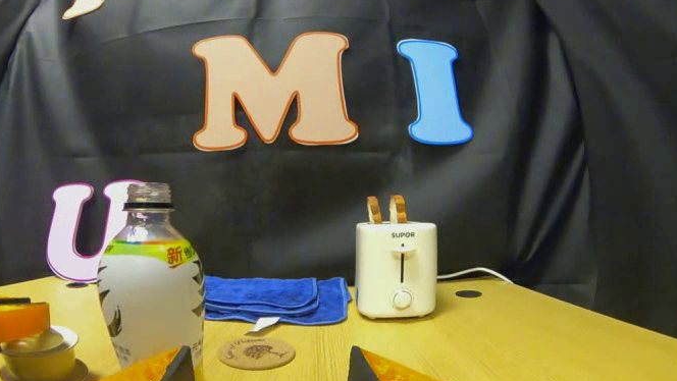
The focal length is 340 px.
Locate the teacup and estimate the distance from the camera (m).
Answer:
[41, 358], 0.132 m

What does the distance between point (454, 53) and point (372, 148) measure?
379 millimetres

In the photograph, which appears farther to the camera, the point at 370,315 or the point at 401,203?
the point at 401,203

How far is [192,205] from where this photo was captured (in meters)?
0.694

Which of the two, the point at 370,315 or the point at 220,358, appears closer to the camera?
the point at 220,358

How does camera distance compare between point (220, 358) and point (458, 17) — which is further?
point (458, 17)

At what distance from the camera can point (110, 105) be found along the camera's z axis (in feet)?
2.244

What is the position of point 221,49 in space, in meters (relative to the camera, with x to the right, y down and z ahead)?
(-0.274, -0.410, 0.707)

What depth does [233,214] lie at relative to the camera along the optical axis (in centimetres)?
70.6

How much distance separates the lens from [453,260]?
0.715 m

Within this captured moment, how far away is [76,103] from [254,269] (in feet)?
2.448

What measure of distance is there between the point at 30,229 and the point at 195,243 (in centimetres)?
56.7

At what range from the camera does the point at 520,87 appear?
2.312 feet

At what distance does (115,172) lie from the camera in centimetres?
67.7

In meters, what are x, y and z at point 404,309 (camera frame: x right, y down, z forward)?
(0.108, 0.204, 0.466)

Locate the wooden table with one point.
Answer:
(545,357)

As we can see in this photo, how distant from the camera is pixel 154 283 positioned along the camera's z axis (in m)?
0.132

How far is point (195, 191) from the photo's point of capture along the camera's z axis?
694 millimetres

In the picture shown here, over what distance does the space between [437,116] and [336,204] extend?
336 mm
